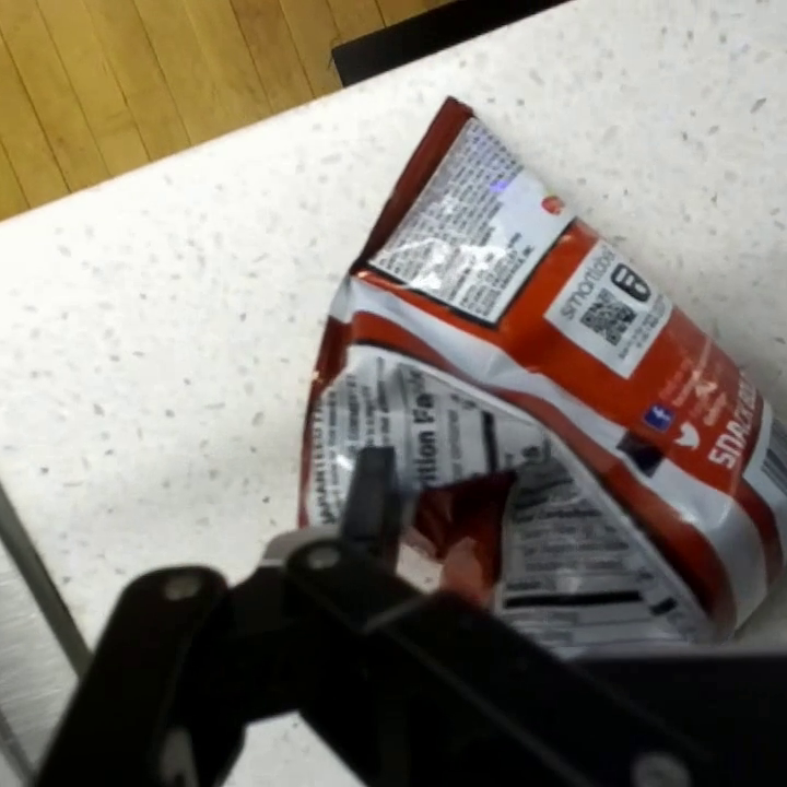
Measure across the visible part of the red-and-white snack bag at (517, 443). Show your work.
True span ≈ 8.1 cm
Edge pixels: (421, 546), (660, 291)
Span in pixels = sqrt((660 - 421)^2 + (546 - 291)^2) = 349 px
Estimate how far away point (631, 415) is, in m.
0.172
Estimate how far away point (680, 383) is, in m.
0.178
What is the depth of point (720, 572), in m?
0.166
